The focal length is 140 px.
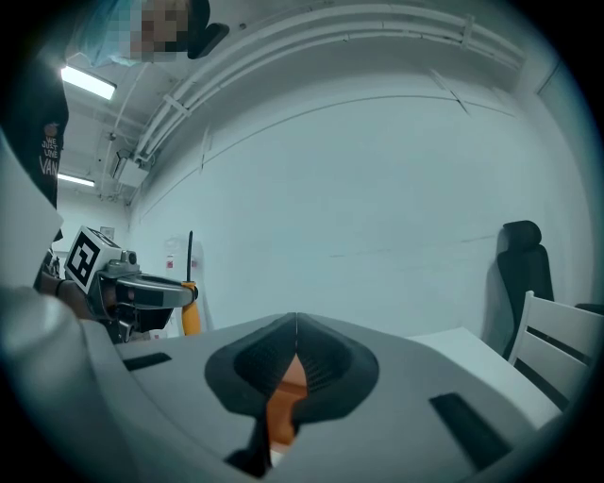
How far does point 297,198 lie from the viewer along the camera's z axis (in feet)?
2.704

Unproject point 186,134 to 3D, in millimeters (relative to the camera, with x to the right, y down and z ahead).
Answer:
(-1818, -1699, 1565)

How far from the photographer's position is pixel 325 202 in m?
0.768

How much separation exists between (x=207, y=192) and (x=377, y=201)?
136.1 centimetres

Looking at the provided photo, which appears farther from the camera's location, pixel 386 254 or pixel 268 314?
pixel 268 314

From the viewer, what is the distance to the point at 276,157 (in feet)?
2.957

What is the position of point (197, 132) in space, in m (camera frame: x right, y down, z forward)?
(-1.415, -1.492, 1.405)

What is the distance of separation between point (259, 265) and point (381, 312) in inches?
29.59

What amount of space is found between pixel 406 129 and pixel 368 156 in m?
0.339

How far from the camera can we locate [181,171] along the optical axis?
140.2 cm

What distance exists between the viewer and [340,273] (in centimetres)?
71.5

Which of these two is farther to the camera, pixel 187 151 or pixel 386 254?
pixel 187 151

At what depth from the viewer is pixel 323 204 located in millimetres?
771

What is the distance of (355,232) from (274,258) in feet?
1.596

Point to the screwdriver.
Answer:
(189,316)

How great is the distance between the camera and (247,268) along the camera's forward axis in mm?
909

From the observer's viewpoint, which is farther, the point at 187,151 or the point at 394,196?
the point at 187,151

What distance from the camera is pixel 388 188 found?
0.658 metres
